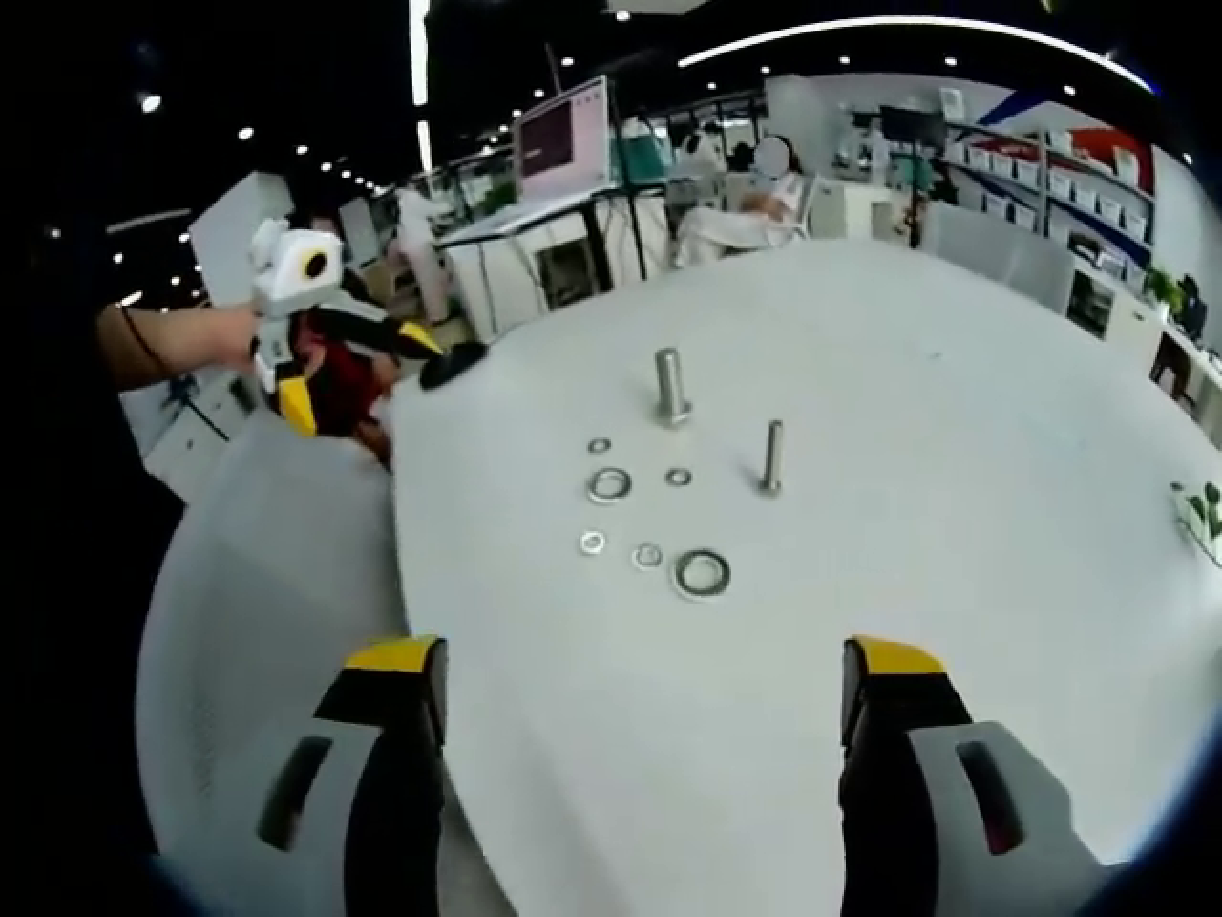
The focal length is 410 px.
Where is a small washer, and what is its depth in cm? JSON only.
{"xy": [701, 554], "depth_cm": 24.3}
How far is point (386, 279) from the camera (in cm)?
342.8
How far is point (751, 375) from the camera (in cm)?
38.6
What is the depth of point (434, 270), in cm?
303.2
